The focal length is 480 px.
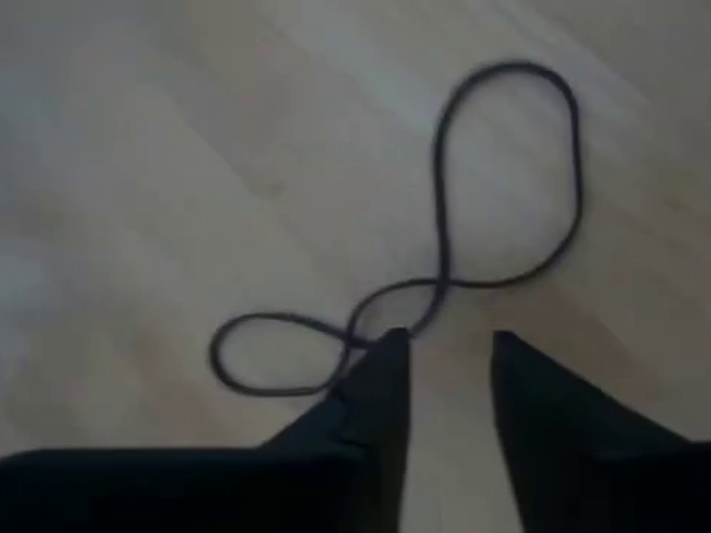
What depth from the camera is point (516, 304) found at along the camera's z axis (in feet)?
0.39

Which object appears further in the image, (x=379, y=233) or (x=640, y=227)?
(x=379, y=233)

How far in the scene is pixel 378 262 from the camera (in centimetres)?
13.7

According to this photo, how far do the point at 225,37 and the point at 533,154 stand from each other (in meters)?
0.10

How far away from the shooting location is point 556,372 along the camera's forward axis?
0.08 metres

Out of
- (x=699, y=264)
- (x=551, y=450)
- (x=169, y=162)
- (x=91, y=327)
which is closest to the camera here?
(x=551, y=450)

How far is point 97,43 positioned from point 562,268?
17.9 cm

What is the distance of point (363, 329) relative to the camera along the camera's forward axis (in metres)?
0.14

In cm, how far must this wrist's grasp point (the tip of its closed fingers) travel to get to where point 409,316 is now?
2.8

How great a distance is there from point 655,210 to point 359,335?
0.08 meters

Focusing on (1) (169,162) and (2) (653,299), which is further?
(1) (169,162)

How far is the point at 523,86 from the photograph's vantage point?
0.371ft

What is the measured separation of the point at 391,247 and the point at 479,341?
0.04 m

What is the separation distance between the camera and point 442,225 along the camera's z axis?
0.13 m

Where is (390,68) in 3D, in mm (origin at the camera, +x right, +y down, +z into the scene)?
(10, -53, 129)

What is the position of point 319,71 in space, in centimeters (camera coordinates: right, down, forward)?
(-1.0, -5.6, 14.0)

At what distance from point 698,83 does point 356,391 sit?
9.6cm

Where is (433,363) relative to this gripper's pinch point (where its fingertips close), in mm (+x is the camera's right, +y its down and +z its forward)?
(1, 8, 25)

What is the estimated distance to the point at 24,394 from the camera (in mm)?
231

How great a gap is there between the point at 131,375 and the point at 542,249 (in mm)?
161

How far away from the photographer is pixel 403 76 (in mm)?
128

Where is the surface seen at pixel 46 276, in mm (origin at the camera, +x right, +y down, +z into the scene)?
(-128, 4, 213)

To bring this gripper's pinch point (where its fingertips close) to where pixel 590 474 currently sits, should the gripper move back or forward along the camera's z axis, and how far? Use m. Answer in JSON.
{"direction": "back", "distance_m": 0.053}

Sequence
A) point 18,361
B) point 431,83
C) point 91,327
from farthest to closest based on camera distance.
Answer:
point 18,361, point 91,327, point 431,83

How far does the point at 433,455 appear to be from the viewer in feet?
0.44

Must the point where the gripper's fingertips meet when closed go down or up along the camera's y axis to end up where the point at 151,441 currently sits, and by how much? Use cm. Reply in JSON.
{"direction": "down", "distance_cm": 4.9}
